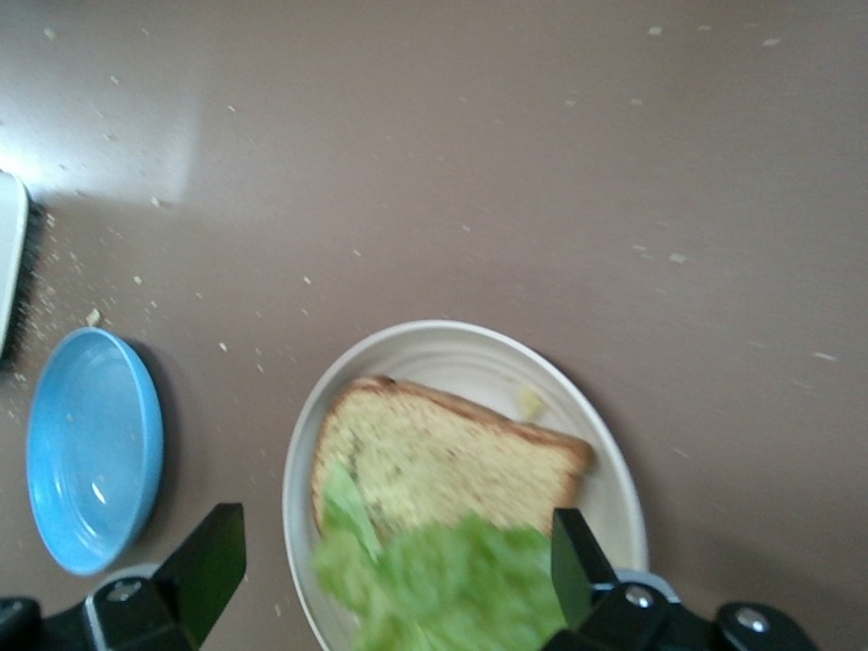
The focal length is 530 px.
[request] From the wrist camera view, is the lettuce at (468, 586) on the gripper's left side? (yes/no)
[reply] No
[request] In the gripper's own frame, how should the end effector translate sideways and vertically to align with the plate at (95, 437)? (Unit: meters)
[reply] Left by 0.291 meters and down by 0.072 meters
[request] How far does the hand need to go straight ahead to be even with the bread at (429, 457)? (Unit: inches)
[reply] 3.8 inches
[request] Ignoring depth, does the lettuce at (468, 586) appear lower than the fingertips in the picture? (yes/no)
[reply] Yes
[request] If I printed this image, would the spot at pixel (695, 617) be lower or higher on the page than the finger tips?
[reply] Lower
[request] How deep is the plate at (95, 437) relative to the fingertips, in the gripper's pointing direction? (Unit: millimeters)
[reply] 296 millimeters
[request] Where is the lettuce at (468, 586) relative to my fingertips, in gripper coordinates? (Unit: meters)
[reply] Right by 0.025 meters, down by 0.064 meters and forward by 0.063 meters
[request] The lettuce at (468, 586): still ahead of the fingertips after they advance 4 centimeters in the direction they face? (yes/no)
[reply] Yes
